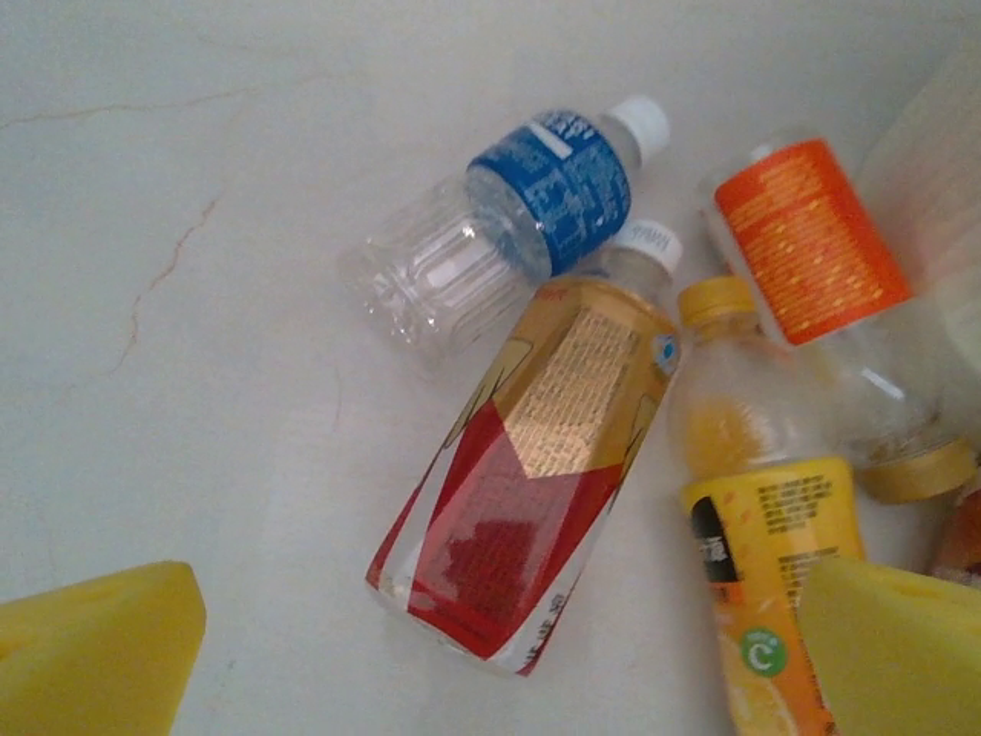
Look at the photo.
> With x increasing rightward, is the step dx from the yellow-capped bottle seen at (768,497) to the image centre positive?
No
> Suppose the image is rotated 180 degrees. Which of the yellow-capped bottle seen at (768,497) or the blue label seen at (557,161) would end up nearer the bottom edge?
The blue label
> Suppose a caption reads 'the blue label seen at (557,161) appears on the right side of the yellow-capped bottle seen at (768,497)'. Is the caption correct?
No
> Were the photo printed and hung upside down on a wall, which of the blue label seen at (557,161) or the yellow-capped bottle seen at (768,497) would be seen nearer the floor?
The blue label
